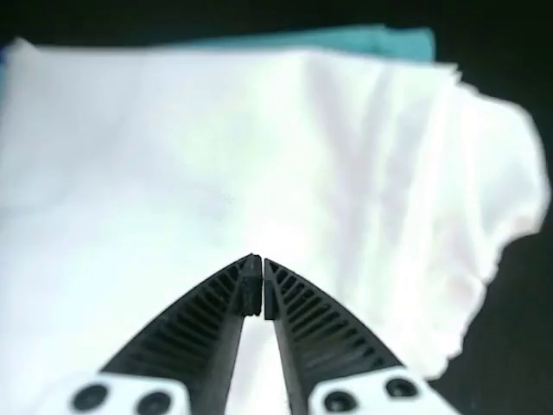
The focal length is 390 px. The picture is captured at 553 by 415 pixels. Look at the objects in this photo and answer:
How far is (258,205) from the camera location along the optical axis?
0.203m

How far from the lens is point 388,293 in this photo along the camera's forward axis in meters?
0.218

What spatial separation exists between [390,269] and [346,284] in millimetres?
27

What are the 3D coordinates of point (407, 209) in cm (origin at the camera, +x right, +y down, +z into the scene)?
(7.6, 0.5, 22.0)

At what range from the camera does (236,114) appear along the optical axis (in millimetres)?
199

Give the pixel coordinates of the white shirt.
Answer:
[216,147]

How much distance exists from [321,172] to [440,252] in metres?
0.084

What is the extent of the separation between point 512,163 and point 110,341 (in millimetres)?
241

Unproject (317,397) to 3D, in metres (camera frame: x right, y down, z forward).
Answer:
(0.008, 0.037, 0.074)

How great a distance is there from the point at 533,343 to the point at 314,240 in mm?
150

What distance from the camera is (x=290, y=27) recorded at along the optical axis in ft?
0.669

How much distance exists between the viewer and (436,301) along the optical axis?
8.83 inches

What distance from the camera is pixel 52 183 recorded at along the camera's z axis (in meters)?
0.182

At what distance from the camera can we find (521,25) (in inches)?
9.13

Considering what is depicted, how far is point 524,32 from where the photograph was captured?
0.762ft

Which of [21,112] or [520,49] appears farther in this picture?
[520,49]
